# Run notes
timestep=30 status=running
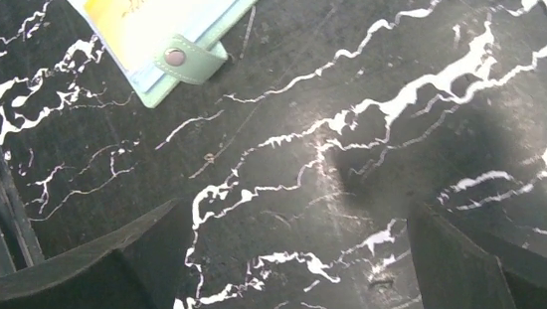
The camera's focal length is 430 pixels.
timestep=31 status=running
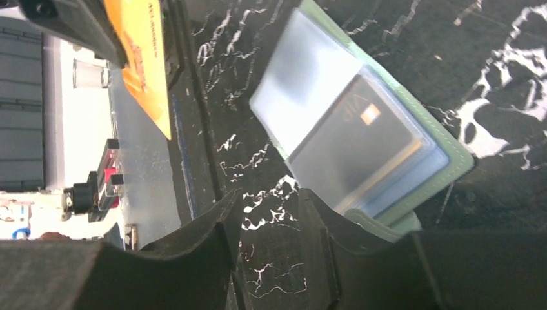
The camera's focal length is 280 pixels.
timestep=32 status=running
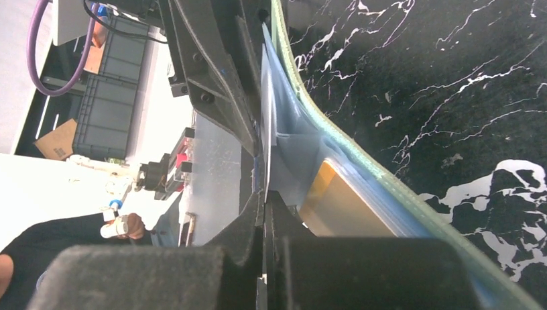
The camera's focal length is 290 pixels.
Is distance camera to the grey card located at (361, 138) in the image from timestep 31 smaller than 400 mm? Yep
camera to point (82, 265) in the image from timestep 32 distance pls Around 31 mm
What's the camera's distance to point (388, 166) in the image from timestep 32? Around 213 mm
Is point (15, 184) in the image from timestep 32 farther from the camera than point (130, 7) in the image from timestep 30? Yep
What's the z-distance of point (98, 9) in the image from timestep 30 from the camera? Around 268 mm
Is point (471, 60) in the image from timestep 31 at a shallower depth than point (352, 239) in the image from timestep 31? Nope
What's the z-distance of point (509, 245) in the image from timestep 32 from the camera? Around 140 mm
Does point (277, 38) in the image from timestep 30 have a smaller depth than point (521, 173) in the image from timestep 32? Nope
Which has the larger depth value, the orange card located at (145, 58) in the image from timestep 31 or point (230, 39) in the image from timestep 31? Point (230, 39) in the image from timestep 31
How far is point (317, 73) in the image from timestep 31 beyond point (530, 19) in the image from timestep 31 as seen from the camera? Around 76 mm
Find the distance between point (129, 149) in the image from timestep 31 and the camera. Around 705 mm
